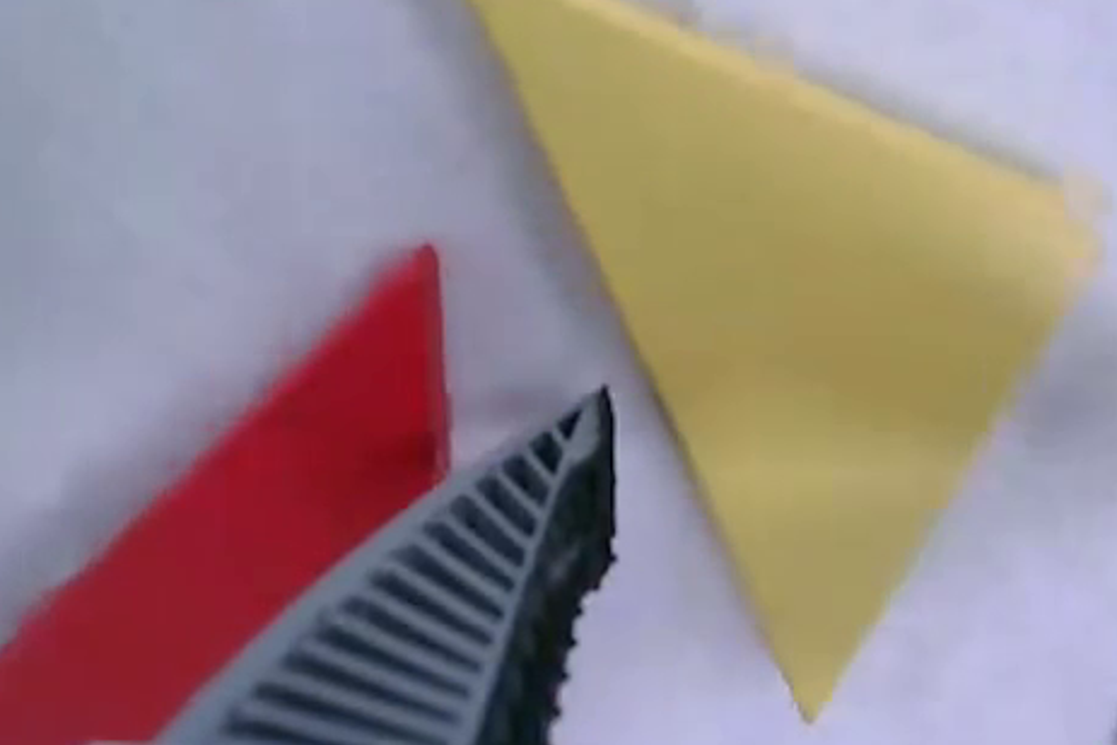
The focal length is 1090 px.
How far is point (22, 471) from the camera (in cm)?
12.6
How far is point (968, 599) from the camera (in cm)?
13.1
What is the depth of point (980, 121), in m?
0.109
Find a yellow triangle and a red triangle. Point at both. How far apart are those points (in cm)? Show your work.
Yellow triangle: pixel (799, 290), depth: about 11.2 cm
Red triangle: pixel (244, 538), depth: about 12.4 cm
Gap in the image plane: about 6.8 cm
Depth gap = 12.4 - 11.2 = 1.2 cm
Total distance = sqrt(gap in the image plane^2 + depth gap^2) = sqrt(6.8^2 + 1.2^2) = 6.9 cm
